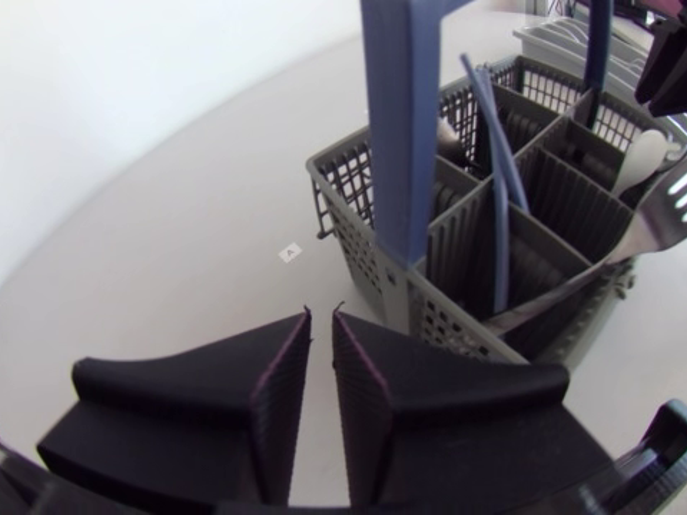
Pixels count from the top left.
Question: What's the camera's distance to the point at 593,256? Tell me briefly.
Answer: Maybe 14.9 cm.

Question: How far apart, point to point, are the point at 83,93 and the point at 543,143? Answer in a sentence.
Answer: My estimate is 58.0 cm.

Question: Please compare the point at 83,93 and the point at 543,143 and say which is nearer to the camera. Answer in a sentence.
Answer: The point at 543,143 is nearer.

Question: camera to the point at 201,262 longer than camera to the point at 556,218? Reply YES or NO.
Answer: YES.

Question: Estimate depth: the point at 407,122. Tell me briefly.
Answer: Around 7.3 cm.

